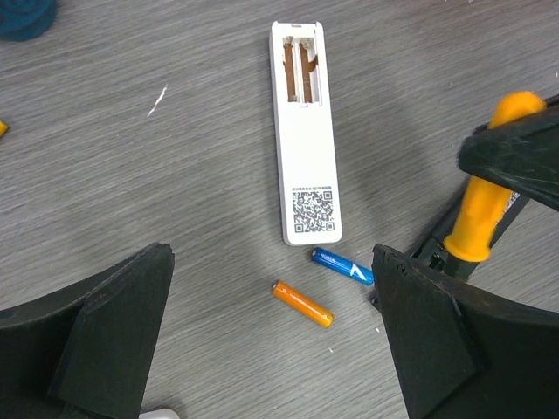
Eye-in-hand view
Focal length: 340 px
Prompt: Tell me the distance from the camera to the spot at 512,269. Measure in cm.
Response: From where the picture was taken, the spot at 512,269 is about 24.7 cm away.

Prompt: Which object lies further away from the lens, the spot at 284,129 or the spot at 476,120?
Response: Comparing the spot at 476,120 and the spot at 284,129, the more distant object is the spot at 476,120.

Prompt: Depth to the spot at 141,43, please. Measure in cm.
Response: From the lens, the spot at 141,43 is about 23.4 cm away.

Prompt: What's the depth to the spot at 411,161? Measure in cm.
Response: The distance between the camera and the spot at 411,161 comes out to 24.7 cm.

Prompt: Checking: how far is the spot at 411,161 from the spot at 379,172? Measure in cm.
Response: The real-world distance between the spot at 411,161 and the spot at 379,172 is approximately 2.6 cm.

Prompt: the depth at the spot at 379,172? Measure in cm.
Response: In camera coordinates, the spot at 379,172 has a depth of 24.3 cm.

